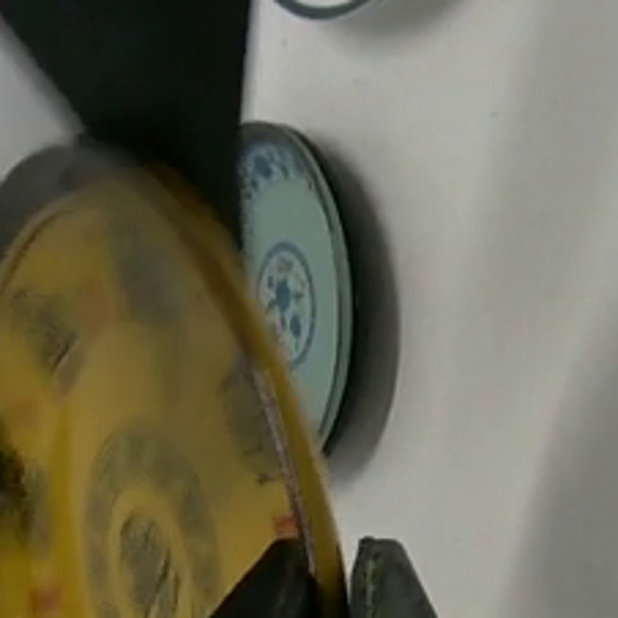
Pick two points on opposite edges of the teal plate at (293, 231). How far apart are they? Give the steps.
Actual size ≈ 12.8 cm
Opposite edges: (270, 125), (331, 431)
Size in pixels = √((331 - 270)² + (431 - 125)²) = 312 px
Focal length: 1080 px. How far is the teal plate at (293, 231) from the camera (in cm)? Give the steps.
Distance = focal length × actual size / size in pixels = 1080 × 12.8 / 312 = 44.3 cm
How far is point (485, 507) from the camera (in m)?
0.366
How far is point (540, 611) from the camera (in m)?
0.347
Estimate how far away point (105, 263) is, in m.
0.193
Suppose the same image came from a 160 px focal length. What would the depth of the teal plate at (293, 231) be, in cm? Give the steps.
Distance = focal length × actual size / size in pixels = 160 × 12.8 / 312 = 6.6 cm
